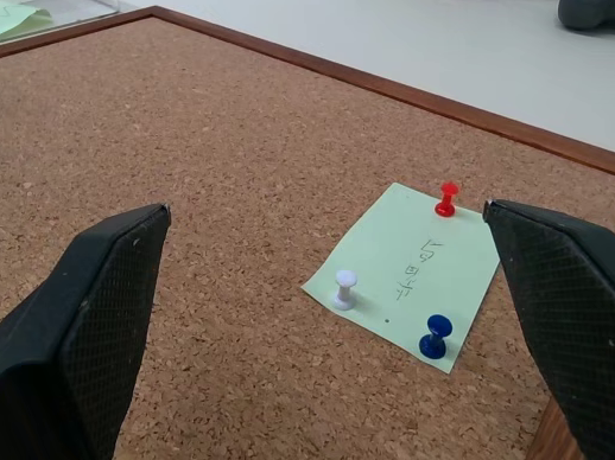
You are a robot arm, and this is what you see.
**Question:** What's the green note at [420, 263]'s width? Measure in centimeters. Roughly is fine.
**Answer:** Best guess: 5 centimeters.

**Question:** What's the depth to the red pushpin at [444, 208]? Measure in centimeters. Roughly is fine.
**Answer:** It's roughly 19 centimeters from the lens.

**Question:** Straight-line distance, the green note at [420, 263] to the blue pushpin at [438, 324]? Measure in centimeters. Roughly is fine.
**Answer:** It comes to 4 centimeters.

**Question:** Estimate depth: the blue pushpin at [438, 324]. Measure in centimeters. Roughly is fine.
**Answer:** It's about 13 centimeters away.

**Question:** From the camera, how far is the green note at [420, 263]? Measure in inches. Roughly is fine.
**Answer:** The depth is 6 inches.

